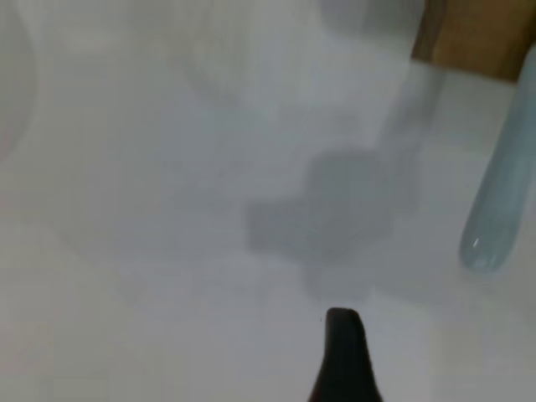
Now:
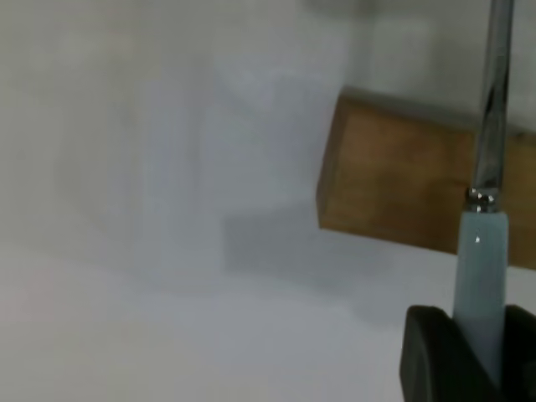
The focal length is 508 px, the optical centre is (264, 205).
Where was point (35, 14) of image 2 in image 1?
out of view
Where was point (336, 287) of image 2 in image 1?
[406, 169]
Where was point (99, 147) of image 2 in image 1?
[193, 17]
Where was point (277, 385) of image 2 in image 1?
[340, 273]
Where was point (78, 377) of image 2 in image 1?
[149, 259]
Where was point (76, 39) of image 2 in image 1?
out of view
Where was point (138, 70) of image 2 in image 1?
out of view
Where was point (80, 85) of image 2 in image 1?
out of view
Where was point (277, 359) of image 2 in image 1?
[342, 245]
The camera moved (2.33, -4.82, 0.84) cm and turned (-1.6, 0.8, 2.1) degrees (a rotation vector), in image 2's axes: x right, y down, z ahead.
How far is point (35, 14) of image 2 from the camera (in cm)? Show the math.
In image 1: out of view, so can't triangulate
Depth ≈ 14.4 cm
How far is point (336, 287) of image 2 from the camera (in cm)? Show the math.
In image 1: (406, 169)
Lens distortion: small
With the camera's turn undone = (406, 169) rotated by (1.6, -0.8, -2.1) degrees = (397, 150)
Shift in y = 150 − 287 = -137 px
Pixels from centre = 150 − 205 = -55 px
Depth = (focal length × move down − pixels from centre × move ahead) ÷ shift = (508 × (-4.82) − (-55) × 0.84) ÷ (-137) = (-2448.56 − (-46.2)) ÷ (-137) = -2402.36 ÷ (-137) = 17.5 cm
